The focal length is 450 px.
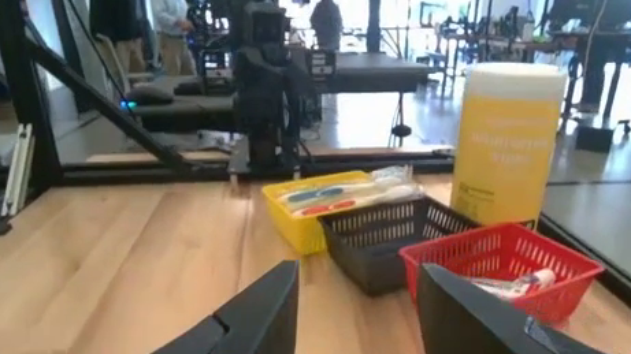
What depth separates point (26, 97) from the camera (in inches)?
26.66

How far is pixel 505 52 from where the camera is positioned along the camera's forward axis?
3880 millimetres

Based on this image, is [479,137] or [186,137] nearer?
[479,137]

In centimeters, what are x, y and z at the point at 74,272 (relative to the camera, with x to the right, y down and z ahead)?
(-26.7, 10.7, 49.0)

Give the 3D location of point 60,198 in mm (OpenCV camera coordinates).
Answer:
(-395, 35, 694)

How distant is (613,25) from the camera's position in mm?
3665

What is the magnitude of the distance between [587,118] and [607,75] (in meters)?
0.719

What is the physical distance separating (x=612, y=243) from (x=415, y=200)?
214.1cm

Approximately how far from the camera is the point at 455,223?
511mm

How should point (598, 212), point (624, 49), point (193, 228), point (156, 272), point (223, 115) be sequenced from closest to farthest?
1. point (156, 272)
2. point (193, 228)
3. point (223, 115)
4. point (598, 212)
5. point (624, 49)

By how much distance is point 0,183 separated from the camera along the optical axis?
0.720 m

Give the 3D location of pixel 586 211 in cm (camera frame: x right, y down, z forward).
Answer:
(157.7, 20.0, 252.4)

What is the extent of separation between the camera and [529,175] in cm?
48.5

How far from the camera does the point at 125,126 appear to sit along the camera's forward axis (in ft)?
2.415

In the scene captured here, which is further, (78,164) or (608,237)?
(608,237)

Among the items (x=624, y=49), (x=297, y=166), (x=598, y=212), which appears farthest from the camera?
(x=624, y=49)

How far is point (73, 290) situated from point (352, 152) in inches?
21.82

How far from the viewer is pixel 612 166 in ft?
10.573

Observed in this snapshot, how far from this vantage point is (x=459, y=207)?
538 millimetres

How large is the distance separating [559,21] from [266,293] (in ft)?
14.424

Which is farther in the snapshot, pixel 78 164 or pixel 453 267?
pixel 78 164

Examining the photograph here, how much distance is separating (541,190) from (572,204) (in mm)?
2502

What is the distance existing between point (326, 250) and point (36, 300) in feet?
1.012
